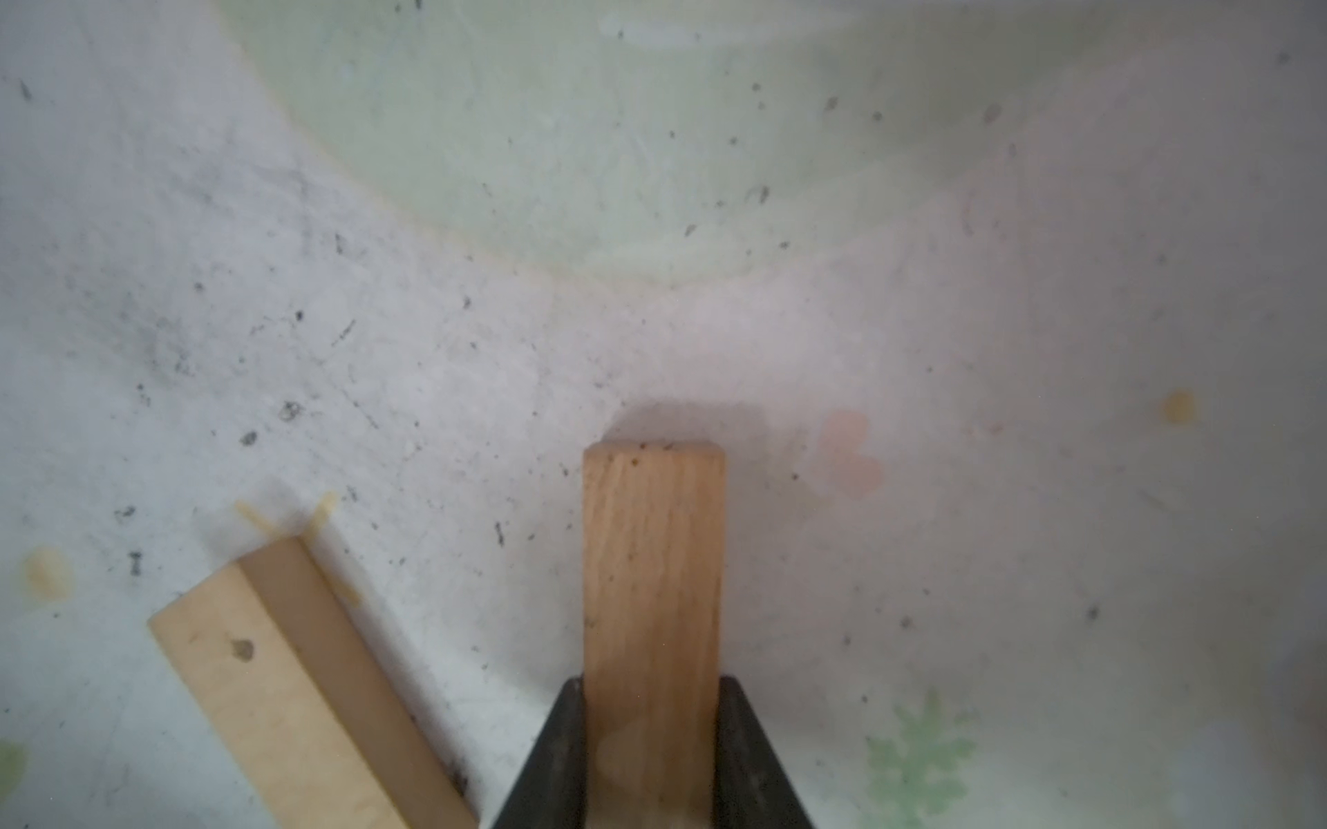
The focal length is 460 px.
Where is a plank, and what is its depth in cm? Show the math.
Location: (652, 485)
Edges: (584, 635), (718, 635)
Apparent span = 718 - 584 = 134 px
Real span ≈ 2.3 cm
Distance from the camera = focal length × real span / apparent span = 460 × 2.3 / 134 = 7.9 cm
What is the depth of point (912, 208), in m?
0.085
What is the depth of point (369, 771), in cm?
9.1
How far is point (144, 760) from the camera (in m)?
0.113
